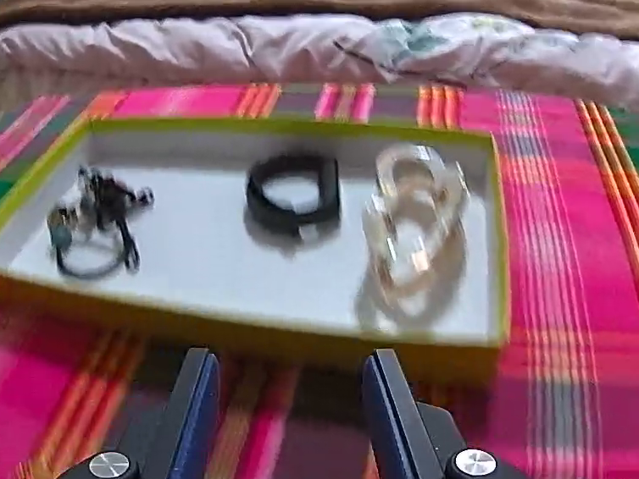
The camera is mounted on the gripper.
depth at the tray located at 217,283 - 26.4 cm.
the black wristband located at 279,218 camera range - 27.7 cm.
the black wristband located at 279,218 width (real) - 5.1 cm.
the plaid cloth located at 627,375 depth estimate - 19.4 cm.
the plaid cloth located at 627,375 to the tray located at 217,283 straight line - 20.6 cm.
